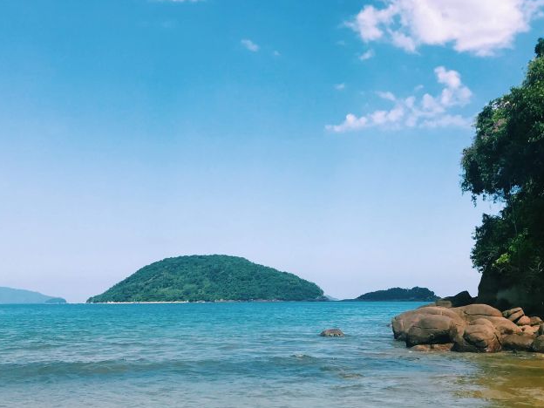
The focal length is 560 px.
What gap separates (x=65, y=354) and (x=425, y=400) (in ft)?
53.7

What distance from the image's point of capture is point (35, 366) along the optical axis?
1867cm

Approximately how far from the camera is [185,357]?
70.8 feet

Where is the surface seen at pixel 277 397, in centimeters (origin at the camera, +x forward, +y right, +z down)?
(1242, 13, 433)

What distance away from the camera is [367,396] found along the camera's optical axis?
12.4 metres

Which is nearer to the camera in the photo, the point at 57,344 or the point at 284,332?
the point at 57,344

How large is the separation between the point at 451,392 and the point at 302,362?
7774 millimetres

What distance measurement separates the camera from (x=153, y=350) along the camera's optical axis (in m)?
24.7

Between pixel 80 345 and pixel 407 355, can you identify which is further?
pixel 80 345

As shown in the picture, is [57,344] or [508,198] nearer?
[57,344]

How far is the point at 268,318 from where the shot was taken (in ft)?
205

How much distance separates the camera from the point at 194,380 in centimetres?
1526

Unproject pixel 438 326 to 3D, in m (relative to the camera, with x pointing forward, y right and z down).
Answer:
(23.22, 7.02, 5.15)

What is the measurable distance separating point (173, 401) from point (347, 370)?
22.5 ft

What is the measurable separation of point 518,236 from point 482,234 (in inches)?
369

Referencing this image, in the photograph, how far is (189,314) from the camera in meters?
75.7

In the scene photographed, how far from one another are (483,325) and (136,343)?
16.8 m

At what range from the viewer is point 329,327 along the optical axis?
45659 millimetres

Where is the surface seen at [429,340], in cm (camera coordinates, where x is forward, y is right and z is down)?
(2338, 666, 577)

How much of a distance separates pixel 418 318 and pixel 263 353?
728 cm

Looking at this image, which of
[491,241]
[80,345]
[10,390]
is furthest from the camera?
[491,241]

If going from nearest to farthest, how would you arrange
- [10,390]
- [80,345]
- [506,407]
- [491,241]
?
[506,407] → [10,390] → [80,345] → [491,241]

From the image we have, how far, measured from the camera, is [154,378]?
51.5 feet
